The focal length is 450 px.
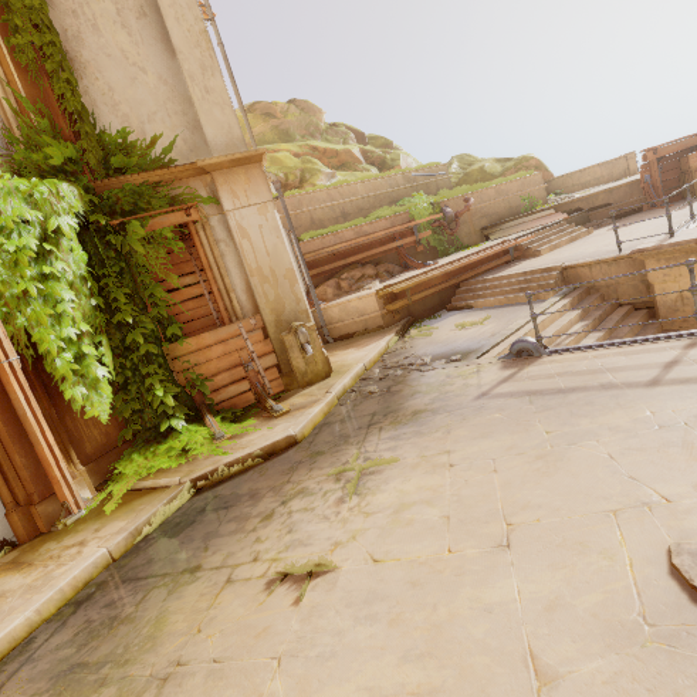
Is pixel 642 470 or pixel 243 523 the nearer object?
pixel 642 470

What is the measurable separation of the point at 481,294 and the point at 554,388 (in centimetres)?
680

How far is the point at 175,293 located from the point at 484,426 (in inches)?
234

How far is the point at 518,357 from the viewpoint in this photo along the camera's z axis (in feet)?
23.8

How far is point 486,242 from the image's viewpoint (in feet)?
53.3

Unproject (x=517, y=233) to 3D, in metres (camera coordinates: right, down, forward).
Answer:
(6.18, -4.22, 16.34)

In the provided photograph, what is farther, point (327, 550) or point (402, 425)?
point (402, 425)

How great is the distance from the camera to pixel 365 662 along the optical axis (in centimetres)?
287

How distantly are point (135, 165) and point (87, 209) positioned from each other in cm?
130

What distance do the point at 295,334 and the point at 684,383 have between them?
6040 mm

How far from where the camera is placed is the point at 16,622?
4.22 meters

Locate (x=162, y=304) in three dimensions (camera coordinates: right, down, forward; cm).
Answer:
(-323, -78, 798)

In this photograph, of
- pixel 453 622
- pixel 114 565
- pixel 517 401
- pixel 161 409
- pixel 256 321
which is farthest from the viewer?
pixel 256 321

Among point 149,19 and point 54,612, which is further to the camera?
point 149,19

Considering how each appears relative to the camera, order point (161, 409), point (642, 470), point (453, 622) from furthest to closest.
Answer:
point (161, 409)
point (642, 470)
point (453, 622)

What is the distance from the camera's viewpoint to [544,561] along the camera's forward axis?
10.4 ft

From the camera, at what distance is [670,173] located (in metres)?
16.4

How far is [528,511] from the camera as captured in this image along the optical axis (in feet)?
12.2

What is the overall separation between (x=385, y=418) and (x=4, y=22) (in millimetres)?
8200

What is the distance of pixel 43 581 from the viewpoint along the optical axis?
4847mm

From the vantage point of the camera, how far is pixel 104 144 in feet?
25.2

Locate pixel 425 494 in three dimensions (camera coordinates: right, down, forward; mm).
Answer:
(748, 1411, 4417)

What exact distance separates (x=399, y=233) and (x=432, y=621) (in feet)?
45.7
